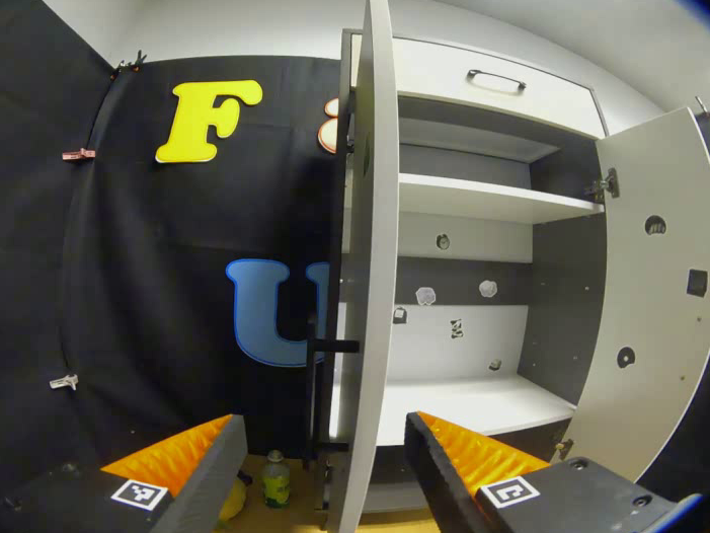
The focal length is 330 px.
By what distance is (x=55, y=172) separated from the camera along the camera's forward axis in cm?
52.2

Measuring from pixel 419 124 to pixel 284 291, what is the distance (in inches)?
19.96

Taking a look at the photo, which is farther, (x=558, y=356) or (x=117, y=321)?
(x=117, y=321)

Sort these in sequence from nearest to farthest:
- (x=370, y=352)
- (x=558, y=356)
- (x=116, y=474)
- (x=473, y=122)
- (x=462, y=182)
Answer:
(x=116, y=474)
(x=370, y=352)
(x=462, y=182)
(x=473, y=122)
(x=558, y=356)

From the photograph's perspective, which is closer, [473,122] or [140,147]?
[473,122]

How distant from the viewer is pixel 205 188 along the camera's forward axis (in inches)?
28.02

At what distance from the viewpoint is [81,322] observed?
62.0cm

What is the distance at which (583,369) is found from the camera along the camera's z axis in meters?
0.455

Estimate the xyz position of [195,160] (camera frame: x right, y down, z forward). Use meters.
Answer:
(-0.395, -0.307, 0.708)

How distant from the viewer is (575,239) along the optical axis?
0.526 metres

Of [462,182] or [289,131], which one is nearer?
[462,182]

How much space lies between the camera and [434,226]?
67.3 centimetres

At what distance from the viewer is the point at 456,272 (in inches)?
26.79

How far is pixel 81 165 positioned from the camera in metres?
0.625

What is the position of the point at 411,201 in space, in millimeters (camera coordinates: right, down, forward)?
(92, -117, 501)

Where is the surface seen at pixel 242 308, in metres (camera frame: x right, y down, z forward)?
(-0.263, 0.113, 0.724)

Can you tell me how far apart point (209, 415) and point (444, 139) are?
36.11 inches

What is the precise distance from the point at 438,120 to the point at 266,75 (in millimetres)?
580

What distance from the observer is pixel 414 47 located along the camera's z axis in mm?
397

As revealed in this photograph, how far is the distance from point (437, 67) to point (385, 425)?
0.620 m

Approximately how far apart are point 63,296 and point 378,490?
2.991 ft

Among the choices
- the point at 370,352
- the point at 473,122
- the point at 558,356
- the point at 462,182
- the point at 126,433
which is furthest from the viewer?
the point at 126,433

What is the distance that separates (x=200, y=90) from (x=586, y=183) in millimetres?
975
